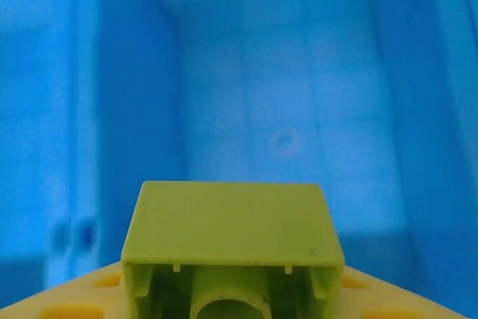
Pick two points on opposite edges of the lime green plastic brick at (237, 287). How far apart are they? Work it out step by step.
Actual size ≈ 3.2 cm
Edge pixels: (128, 287), (337, 287)
Apparent size = 337 − 128 = 209 px
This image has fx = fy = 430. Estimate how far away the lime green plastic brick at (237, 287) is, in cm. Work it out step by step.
Distance from the camera = focal length × actual size ÷ apparent size = 430 × 3.2 ÷ 209 = 6.6 cm
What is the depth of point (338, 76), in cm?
26.2
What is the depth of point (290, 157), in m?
0.26
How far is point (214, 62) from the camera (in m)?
0.28
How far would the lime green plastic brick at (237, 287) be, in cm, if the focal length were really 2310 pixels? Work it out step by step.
Distance from the camera = focal length × actual size ÷ apparent size = 2310 × 3.2 ÷ 209 = 35.4 cm
